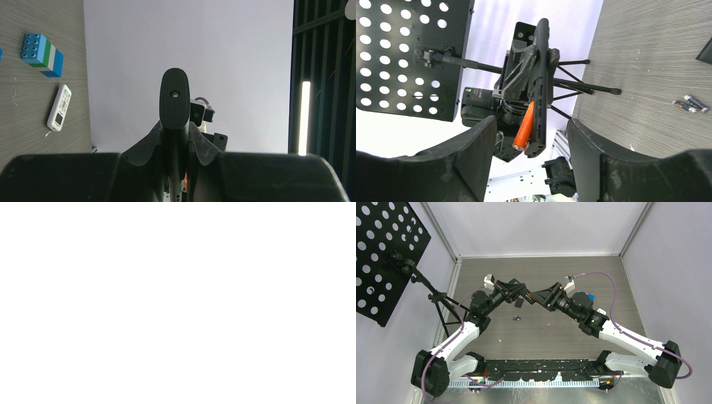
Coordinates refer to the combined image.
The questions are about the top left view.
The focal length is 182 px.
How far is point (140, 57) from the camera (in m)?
0.78
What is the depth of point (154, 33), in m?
0.78
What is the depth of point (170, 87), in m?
0.09
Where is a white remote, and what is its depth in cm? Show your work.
Position in the image: (59, 107)
Opposite edges: (52, 130), (66, 85)
Size in pixels = √((66 − 52)² + (130 − 85)²) = 47 px
True size ≈ 13.5 cm
Distance from the camera = focal length × true size ÷ size in pixels = 182 × 13.5 ÷ 47 = 52.3 cm
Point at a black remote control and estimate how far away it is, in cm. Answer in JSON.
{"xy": [174, 97], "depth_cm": 8.5}
